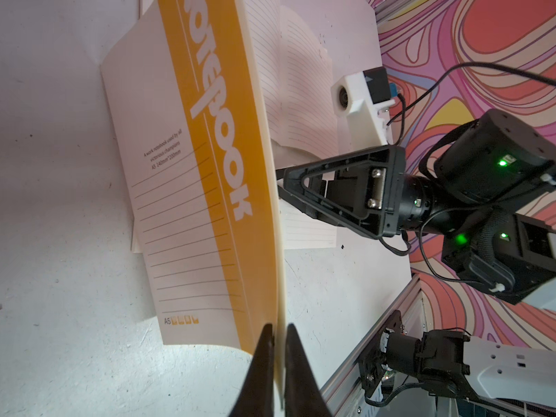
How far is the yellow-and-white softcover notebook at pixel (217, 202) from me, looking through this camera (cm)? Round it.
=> Maybe 11 cm.
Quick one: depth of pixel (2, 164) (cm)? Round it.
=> Around 14 cm.
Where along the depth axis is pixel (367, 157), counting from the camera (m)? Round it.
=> Around 0.17 m.
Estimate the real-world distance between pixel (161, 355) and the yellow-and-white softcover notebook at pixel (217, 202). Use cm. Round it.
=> Best guess: 15 cm.
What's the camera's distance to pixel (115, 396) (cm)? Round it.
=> Approximately 17 cm.
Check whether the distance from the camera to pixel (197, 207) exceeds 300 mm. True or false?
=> False
